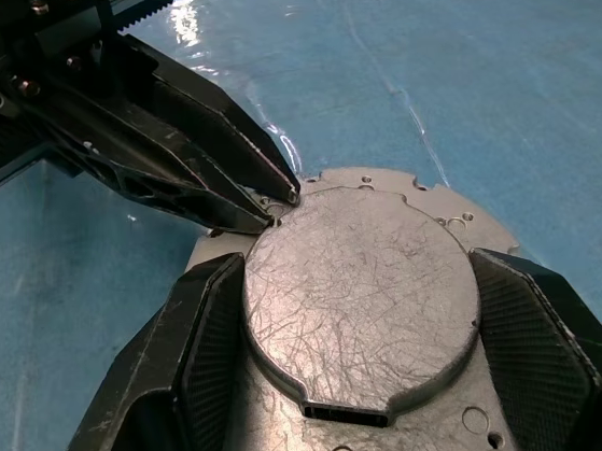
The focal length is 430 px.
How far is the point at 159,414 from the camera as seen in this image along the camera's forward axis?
60 mm

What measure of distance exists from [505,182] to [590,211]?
0.098 ft

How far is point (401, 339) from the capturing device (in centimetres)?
8.3

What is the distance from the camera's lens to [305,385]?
0.078m

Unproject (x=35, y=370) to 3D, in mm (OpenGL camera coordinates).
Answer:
(-78, -43, -125)

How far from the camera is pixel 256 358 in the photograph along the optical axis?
8.6 centimetres

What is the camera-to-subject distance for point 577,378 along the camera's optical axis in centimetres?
6.0

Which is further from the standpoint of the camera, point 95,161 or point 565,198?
point 565,198

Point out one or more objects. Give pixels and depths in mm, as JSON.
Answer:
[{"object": "lid", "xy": [359, 295], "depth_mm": 90}, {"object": "motor housing", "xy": [432, 440], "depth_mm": 74}]

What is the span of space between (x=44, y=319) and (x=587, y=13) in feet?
0.996

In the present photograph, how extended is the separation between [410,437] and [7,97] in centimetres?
12.2

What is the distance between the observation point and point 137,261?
0.147 meters

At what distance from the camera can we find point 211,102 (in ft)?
0.387

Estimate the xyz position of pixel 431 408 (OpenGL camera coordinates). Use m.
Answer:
(0.024, -0.034, -0.078)

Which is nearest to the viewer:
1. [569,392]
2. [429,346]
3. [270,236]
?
[569,392]

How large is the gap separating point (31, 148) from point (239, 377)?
85mm

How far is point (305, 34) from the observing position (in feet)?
0.789

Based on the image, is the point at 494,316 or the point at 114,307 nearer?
the point at 494,316
